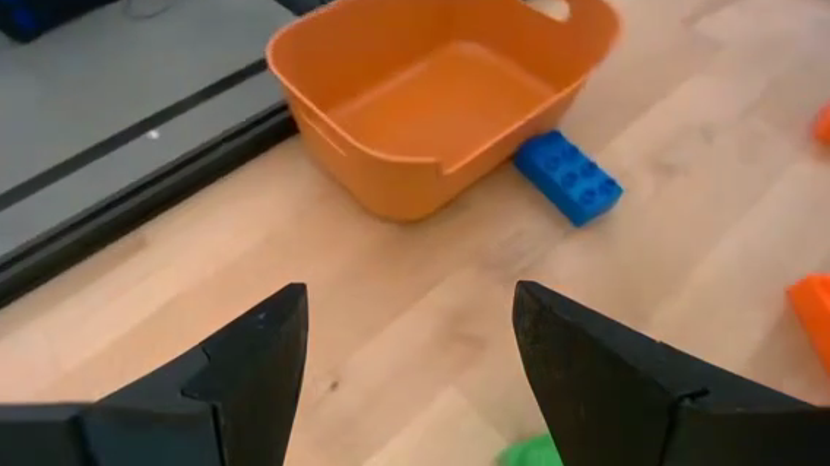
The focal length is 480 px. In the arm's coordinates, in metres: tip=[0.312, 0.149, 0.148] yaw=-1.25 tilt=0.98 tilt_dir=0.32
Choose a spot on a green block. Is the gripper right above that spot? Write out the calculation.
Green block: at (529, 460)
Going straight down, the gripper lands at: (390, 449)
Gap right in the image ≈ 0.059 m
Gap up in the image ≈ -0.011 m
Image right, in the arm's axes = (cos(yaw), sin(yaw)) = (cos(-1.25), sin(-1.25)) = (0.315, -0.949)
Image up, in the arm's axes = (-sin(yaw), cos(yaw)) = (0.949, 0.315)
Move = gap right × image right + gap up × image up = 0.059 × (0.315, -0.949) + (-0.011) × (0.949, 0.315) = (0.008, -0.059) m
New position = tip + move = (0.312, 0.149) + (0.008, -0.059) = (0.320, 0.090) m
Length of the move = √(0.008² + (-0.059)²) = 0.060 m
Lined up (within 0.02 m)? 0.060 ≥ 0.02, so no
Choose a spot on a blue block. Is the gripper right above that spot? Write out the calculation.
Blue block: at (569, 177)
Going straight down, the gripper lands at: (390, 449)
Gap right in the image ≈ 0.118 m
Gap up in the image ≈ 0.153 m
Image right, in the arm's axes = (cos(yaw), sin(yaw)) = (cos(-1.25), sin(-1.25)) = (0.315, -0.949)
Image up, in the arm's axes = (-sin(yaw), cos(yaw)) = (0.949, 0.315)
Move = gap right × image right + gap up × image up = 0.118 × (0.315, -0.949) + 0.153 × (0.949, 0.315) = (0.182, -0.064) m
New position = tip + move = (0.312, 0.149) + (0.182, -0.064) = (0.494, 0.085) m
Length of the move = √(0.182² + (-0.064)²) = 0.193 m
Lined up (within 0.02 m)? 0.193 ≥ 0.02, so no
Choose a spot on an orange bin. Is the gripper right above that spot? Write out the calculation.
Orange bin: at (431, 72)
Going straight down, the gripper lands at: (390, 449)
Gap right in the image ≈ 0.043 m
Gap up in the image ≈ 0.281 m
Image right, in the arm's axes = (cos(yaw), sin(yaw)) = (cos(-1.25), sin(-1.25)) = (0.315, -0.949)
Image up, in the arm's axes = (-sin(yaw), cos(yaw)) = (0.949, 0.315)
Move = gap right × image right + gap up × image up = 0.043 × (0.315, -0.949) + 0.281 × (0.949, 0.315) = (0.280, 0.048) m
New position = tip + move = (0.312, 0.149) + (0.280, 0.048) = (0.592, 0.197) m
Length of the move = √(0.280² + 0.048²) = 0.284 m
Lined up (within 0.02 m)? 0.284 ≥ 0.02, so no
